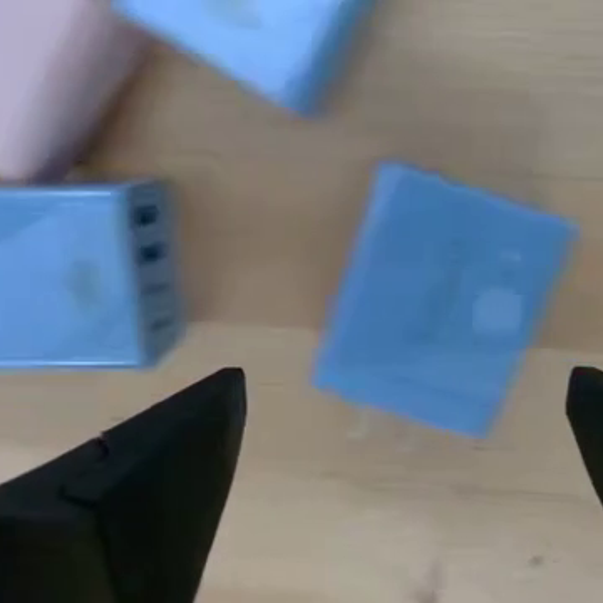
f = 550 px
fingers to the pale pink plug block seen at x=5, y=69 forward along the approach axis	2.7 centimetres.
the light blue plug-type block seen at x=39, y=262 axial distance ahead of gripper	2.1 centimetres.
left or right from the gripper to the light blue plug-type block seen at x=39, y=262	Left.
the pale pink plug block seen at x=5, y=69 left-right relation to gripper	Left.
